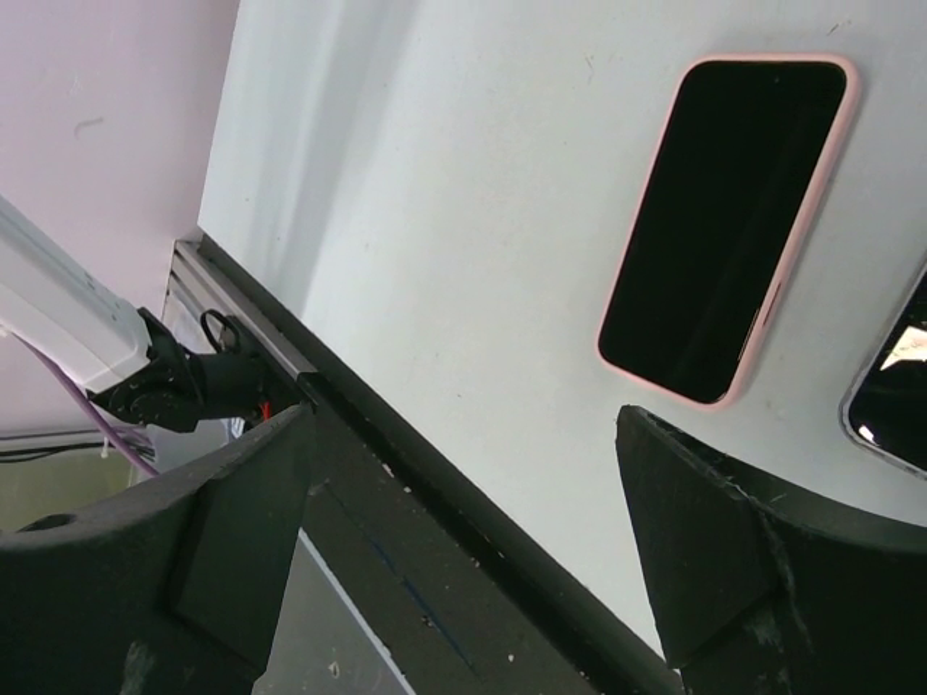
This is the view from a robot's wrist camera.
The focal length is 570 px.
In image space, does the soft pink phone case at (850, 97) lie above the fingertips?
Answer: yes
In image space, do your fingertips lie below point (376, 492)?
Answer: no
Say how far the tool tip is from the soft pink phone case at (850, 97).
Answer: 0.197 m
